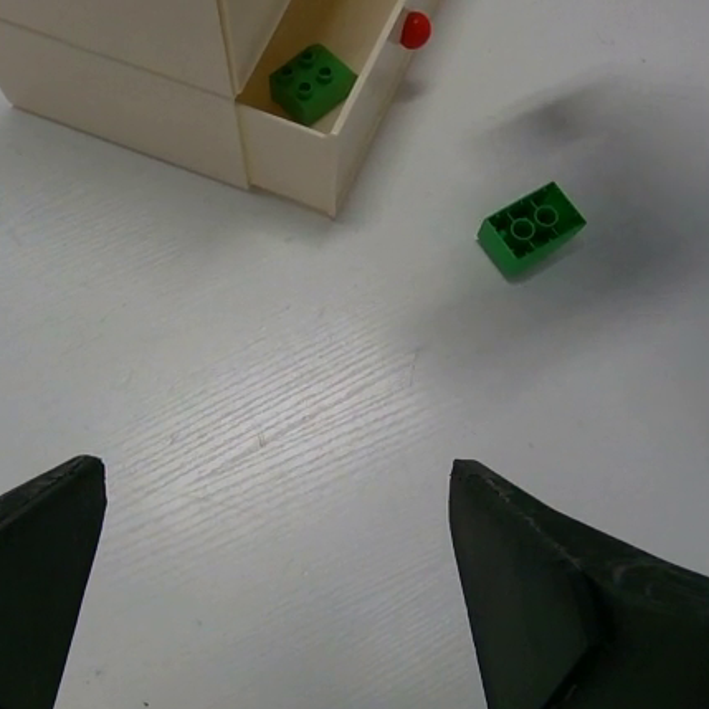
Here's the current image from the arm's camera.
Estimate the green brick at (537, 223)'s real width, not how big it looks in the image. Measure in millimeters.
Roughly 36 millimeters.
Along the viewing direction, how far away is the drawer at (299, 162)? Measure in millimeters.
Estimated at 344 millimeters.
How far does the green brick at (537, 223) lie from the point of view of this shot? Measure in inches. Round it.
Approximately 14 inches.
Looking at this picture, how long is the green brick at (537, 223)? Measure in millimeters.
Probably 53 millimeters.
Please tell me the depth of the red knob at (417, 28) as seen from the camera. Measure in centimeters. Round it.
About 36 centimeters.
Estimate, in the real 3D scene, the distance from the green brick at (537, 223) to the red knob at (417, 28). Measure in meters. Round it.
About 0.13 meters, straight-line.
